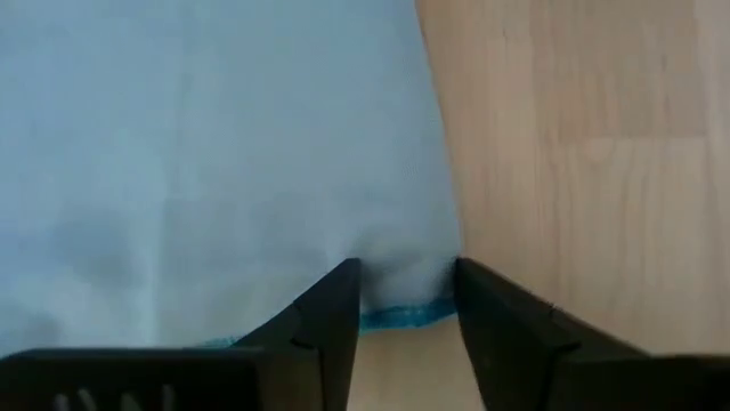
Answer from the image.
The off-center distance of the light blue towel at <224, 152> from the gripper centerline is 2.4 in left.
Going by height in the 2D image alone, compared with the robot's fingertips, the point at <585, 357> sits lower.
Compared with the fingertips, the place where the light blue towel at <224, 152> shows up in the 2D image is higher.
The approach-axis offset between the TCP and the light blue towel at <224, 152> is 1.2 in.
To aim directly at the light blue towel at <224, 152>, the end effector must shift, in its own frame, up.
